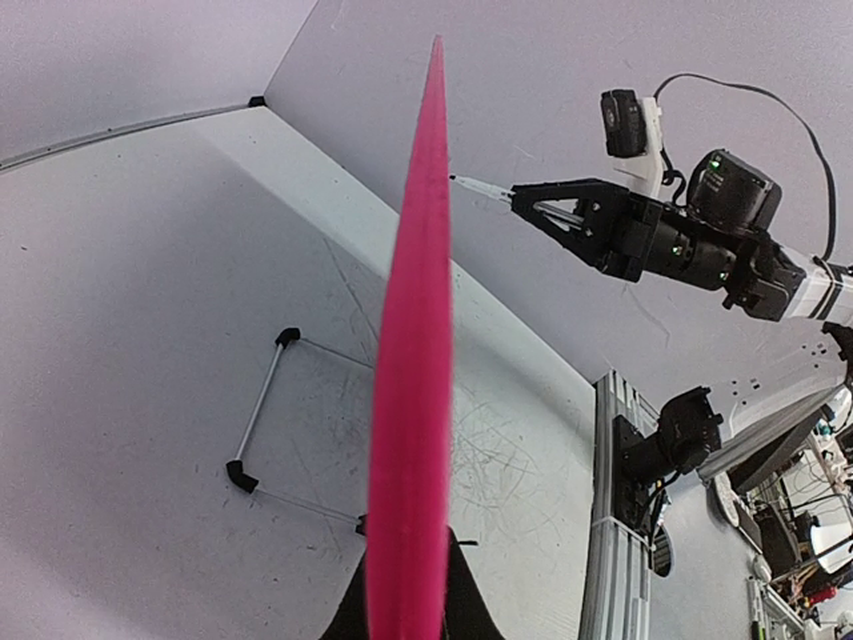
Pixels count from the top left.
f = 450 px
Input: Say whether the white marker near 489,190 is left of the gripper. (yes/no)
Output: No
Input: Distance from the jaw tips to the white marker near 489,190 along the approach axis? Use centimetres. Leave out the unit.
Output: 29.1
